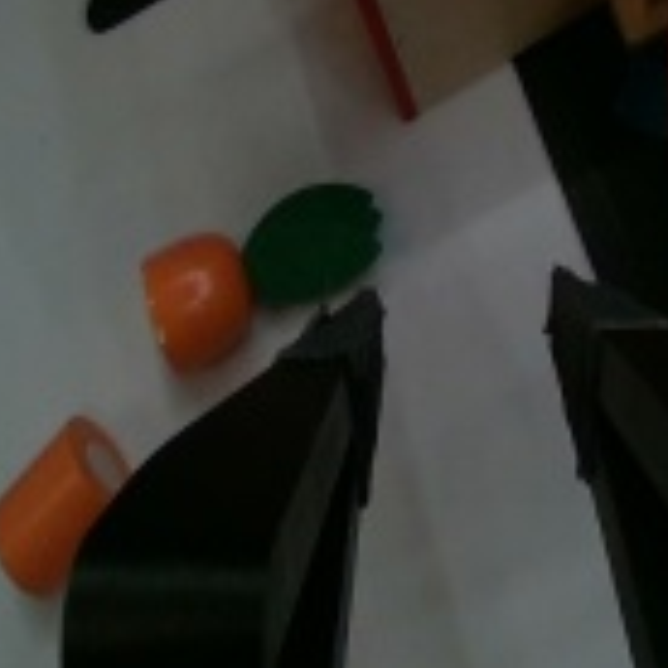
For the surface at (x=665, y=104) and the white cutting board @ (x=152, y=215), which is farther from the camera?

The white cutting board @ (x=152, y=215).

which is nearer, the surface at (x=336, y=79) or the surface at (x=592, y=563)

The surface at (x=592, y=563).

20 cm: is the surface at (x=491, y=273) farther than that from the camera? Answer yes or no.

Yes.

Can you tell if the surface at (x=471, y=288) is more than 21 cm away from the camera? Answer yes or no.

Yes.

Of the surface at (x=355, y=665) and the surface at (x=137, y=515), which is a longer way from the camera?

The surface at (x=355, y=665).

